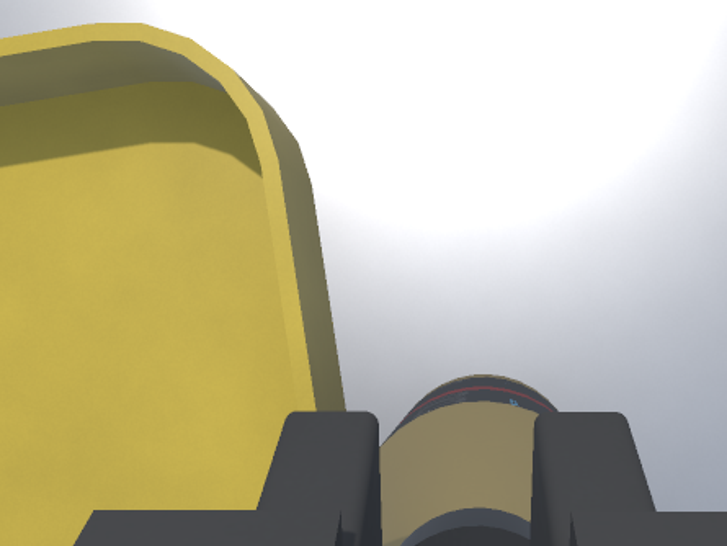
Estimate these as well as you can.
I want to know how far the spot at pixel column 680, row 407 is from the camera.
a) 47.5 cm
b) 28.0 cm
b
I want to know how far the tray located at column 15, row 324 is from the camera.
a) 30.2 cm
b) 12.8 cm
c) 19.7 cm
a
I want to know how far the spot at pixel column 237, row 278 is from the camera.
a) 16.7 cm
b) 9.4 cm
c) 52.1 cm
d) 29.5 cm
d
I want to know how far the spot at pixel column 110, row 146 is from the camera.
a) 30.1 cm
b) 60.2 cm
a
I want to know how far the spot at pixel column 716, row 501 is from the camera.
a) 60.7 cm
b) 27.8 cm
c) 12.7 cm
b
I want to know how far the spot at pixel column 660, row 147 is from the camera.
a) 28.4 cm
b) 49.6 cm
a
